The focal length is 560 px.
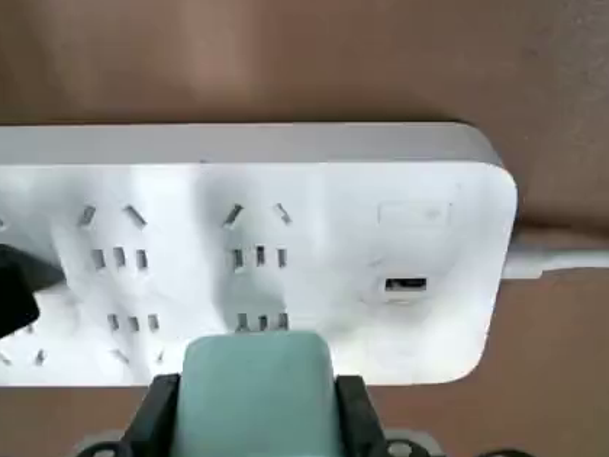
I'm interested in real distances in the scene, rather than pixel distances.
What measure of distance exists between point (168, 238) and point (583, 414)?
206 mm

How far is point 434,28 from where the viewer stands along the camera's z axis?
15.5 cm

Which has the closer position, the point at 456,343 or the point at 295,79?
the point at 295,79

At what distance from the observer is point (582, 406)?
0.253m

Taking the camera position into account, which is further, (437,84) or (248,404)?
(437,84)

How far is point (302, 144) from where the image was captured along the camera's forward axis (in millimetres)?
156

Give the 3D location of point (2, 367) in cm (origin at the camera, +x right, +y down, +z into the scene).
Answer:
(-10.1, 4.7, 18.8)

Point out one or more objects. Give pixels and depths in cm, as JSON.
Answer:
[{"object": "tiny teal cube-shaped phone charger", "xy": [248, 428], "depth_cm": 12.8}]

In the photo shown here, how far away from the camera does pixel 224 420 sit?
13.1 centimetres

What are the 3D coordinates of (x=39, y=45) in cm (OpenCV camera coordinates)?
(-7.4, -5.1, 15.3)

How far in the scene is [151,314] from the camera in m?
0.175

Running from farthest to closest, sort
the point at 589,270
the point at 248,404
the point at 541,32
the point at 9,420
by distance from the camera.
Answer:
the point at 9,420
the point at 589,270
the point at 541,32
the point at 248,404

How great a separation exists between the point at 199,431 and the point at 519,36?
0.442 feet

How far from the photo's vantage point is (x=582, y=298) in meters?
0.216

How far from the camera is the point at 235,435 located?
0.417 ft

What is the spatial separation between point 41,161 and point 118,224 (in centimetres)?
2.6

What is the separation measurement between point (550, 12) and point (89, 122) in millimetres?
137

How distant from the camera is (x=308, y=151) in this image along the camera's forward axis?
6.01 inches
